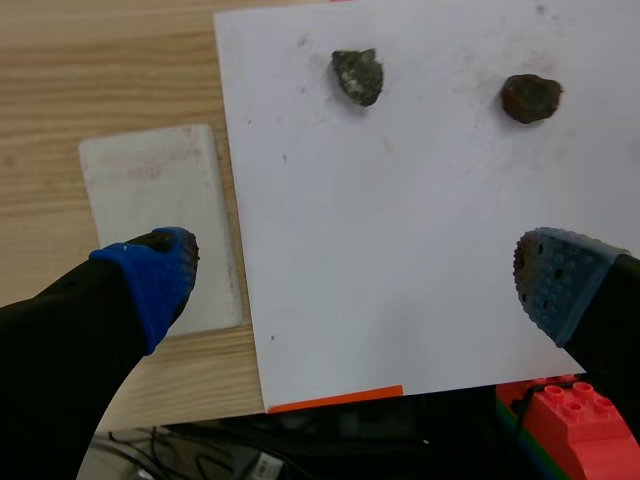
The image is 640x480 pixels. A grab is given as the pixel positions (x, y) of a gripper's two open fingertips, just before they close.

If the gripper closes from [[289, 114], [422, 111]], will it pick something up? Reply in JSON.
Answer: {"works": false, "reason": "slips"}

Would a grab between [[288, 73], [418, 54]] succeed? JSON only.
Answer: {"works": true}

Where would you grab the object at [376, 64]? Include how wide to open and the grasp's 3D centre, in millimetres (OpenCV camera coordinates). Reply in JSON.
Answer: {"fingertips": [[306, 58], [397, 104]], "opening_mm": 50, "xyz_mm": [14, -81, 192]}

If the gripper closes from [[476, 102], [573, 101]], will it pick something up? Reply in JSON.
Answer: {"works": true}

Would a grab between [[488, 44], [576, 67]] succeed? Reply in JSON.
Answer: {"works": false, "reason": "misses"}

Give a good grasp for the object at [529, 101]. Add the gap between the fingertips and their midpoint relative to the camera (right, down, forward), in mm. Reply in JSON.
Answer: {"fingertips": [[513, 142], [535, 61]], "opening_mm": 41, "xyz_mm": [102, -74, 198]}

